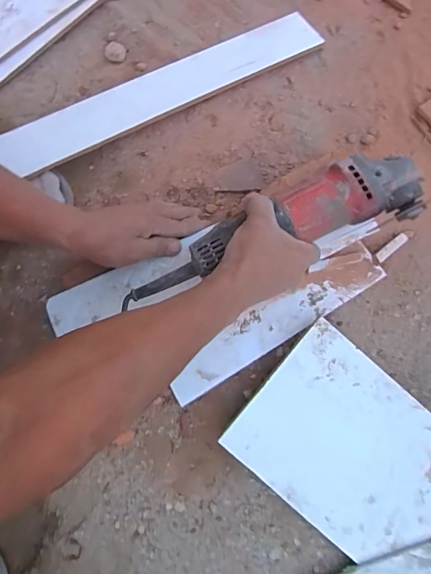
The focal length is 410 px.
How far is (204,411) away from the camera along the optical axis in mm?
527

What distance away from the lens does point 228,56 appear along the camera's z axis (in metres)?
0.544

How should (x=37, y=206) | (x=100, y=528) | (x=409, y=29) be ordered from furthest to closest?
(x=409, y=29) > (x=100, y=528) > (x=37, y=206)

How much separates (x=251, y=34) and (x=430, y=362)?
513 millimetres

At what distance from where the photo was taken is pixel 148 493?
1.695ft

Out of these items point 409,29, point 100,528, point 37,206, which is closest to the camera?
point 37,206

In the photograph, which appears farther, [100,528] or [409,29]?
[409,29]

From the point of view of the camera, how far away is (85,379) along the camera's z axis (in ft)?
0.909

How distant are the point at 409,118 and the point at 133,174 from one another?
41.6 cm

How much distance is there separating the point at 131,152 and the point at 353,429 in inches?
17.25

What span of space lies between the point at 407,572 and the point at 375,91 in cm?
61.1

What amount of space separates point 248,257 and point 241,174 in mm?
235

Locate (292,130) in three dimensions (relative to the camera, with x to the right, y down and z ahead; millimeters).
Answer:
(107, -233, 561)

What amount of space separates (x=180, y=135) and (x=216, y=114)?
6.2 cm

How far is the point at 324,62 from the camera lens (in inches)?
23.14

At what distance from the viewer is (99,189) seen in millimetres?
528

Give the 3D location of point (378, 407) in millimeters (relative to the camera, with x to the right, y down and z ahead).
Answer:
(181, 125, 510)

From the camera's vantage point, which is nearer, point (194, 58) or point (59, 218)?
point (59, 218)

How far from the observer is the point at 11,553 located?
494 millimetres

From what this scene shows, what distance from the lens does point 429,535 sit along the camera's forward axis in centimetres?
52.1

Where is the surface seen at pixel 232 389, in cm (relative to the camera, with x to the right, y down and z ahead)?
(1.6, 11.4, 53.0)

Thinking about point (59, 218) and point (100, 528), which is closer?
point (59, 218)

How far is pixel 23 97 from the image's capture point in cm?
52.3
